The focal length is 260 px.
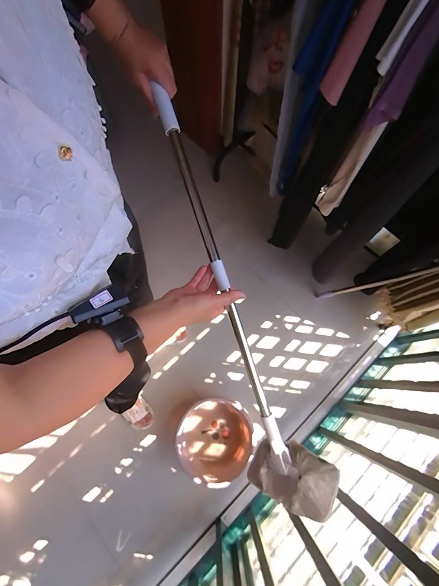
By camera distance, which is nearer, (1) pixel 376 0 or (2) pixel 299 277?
(1) pixel 376 0

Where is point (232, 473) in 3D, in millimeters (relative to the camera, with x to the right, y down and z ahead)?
(49, 698, 1021)

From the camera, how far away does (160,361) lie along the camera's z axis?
1.190 m

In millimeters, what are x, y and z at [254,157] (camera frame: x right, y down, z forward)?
(180, -694, 1350)

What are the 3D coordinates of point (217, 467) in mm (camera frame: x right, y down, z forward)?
(-8, 692, 1047)

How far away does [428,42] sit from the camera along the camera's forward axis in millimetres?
585

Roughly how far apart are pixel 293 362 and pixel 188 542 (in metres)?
0.821

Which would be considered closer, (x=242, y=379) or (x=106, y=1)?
(x=106, y=1)

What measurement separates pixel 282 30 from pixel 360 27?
1.648 feet

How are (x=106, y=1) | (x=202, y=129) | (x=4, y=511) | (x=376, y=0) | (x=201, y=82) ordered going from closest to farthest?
(x=106, y=1), (x=376, y=0), (x=4, y=511), (x=201, y=82), (x=202, y=129)

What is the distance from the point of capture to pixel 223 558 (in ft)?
2.624

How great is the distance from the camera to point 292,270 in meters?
1.419

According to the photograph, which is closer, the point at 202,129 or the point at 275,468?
the point at 275,468

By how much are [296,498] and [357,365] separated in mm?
1120

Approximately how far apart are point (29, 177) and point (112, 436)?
1.187 metres

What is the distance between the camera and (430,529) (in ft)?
3.312

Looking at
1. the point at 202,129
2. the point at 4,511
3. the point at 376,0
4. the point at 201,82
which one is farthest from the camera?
the point at 202,129

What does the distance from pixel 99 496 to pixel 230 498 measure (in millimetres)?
520

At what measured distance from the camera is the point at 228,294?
414 millimetres

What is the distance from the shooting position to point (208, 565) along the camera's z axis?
2.887ft

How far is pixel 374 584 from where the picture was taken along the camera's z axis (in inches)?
39.10

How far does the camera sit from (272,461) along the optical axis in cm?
48.4

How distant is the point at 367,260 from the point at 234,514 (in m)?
1.202
